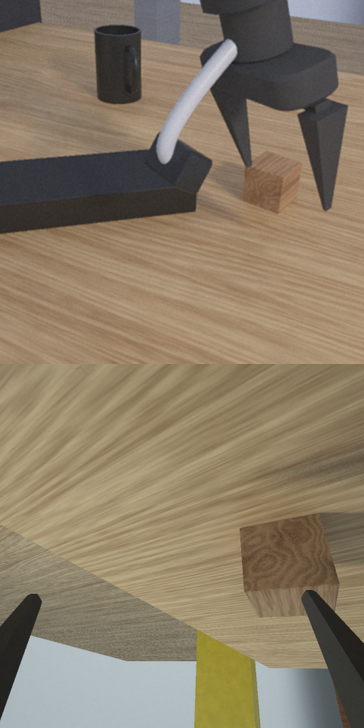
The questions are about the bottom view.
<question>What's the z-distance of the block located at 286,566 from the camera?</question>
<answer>13.8 cm</answer>
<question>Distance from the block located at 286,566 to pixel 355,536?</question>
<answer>6.1 cm</answer>
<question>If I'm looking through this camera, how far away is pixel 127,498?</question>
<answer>14.7 cm</answer>
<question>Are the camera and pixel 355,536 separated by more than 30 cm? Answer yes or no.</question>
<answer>No</answer>
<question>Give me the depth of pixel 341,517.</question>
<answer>15.0 cm</answer>
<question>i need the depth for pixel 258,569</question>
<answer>14.4 cm</answer>
